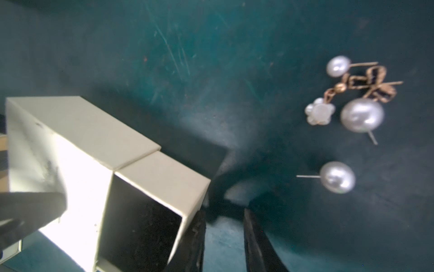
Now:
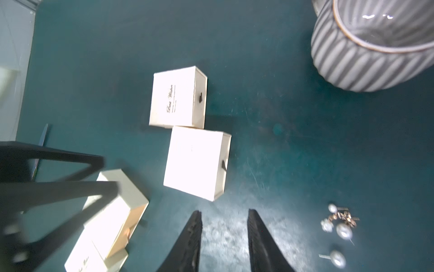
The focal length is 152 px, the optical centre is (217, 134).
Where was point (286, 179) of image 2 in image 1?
[230, 23]
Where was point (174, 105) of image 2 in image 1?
out of view
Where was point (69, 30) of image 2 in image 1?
out of view
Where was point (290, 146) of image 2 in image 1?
out of view
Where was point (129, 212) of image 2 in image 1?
out of view
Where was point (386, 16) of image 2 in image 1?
out of view
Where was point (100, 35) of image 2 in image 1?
out of view
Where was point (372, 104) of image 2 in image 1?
out of view
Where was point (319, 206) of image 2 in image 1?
[306, 70]
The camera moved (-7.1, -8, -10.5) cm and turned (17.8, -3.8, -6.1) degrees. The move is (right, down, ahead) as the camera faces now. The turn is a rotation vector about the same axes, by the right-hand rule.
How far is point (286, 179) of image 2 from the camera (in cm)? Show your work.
In image 1: (230, 23)
Lens distortion: small, but non-square pixels can throw off triangulation
Estimated depth ≈ 19.5 cm
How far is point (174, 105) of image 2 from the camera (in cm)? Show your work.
In image 1: out of view, so can't triangulate
Estimated depth ≈ 22.5 cm
